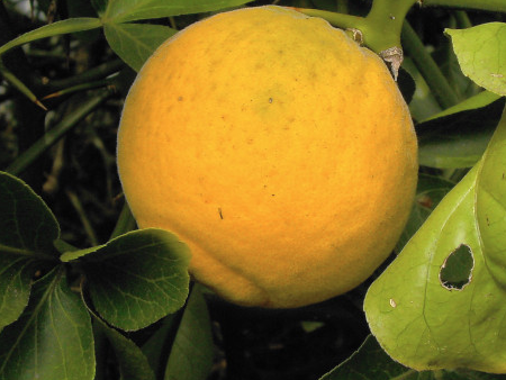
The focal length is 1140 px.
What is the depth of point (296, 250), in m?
0.16
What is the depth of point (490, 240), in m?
0.15
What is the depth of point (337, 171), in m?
0.16
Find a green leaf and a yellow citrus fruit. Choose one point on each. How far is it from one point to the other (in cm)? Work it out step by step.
Green leaf: at (505, 256), depth ≈ 15.1 cm
Yellow citrus fruit: at (270, 154), depth ≈ 15.3 cm
Gap in the image plane ≈ 3.4 cm
Depth gap = 15.3 − 15.1 = 0.2 cm
Straight-line distance = √(gap in the image plane² + depth gap²) = √(3.4² + 0.2²) = 3.4 cm
